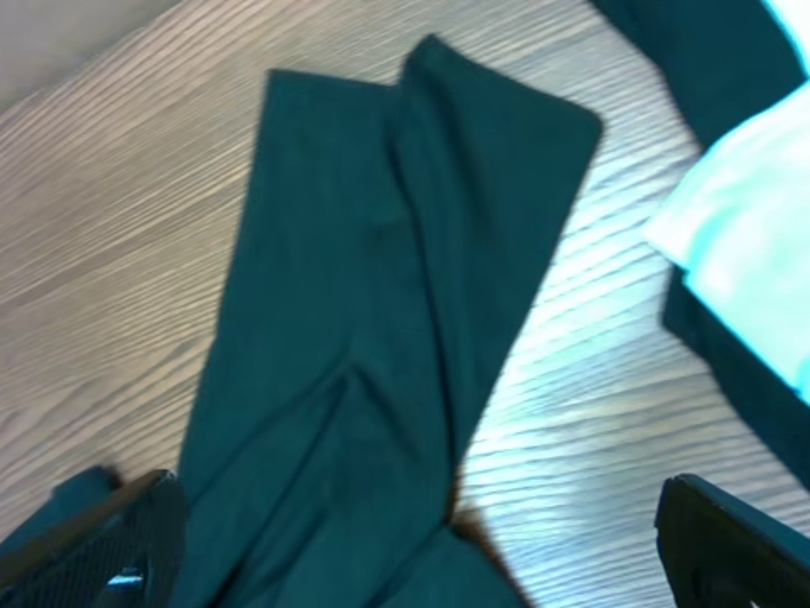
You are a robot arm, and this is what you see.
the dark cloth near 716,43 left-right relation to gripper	Right.
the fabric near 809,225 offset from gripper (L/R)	19 centimeters right.
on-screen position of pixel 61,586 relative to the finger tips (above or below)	Below.
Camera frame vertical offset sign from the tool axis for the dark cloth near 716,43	Up.
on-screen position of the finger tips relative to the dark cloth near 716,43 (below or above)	Below.
